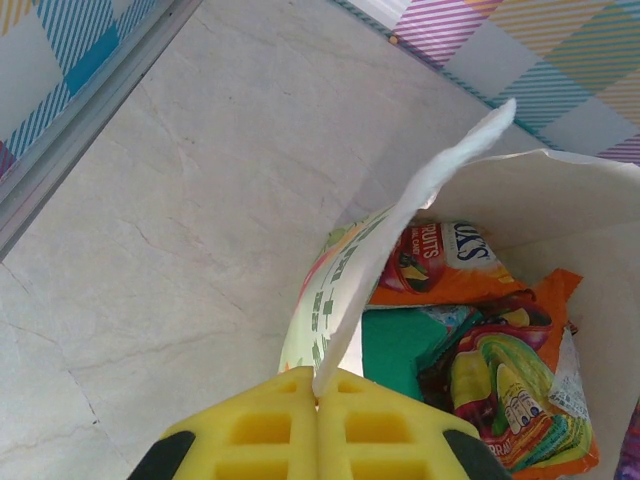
1. Suppose a sheet of paper hides the photo's right half. Would most of the orange-red packet at 450,260 be hidden?
A) no B) yes
B)
2. Turn the image a quarter turn anticlockwise: which of the orange-red packet at 450,260 or the teal-green packet at 400,345 is then nearer the right-hand edge?
A) the teal-green packet B) the orange-red packet
A)
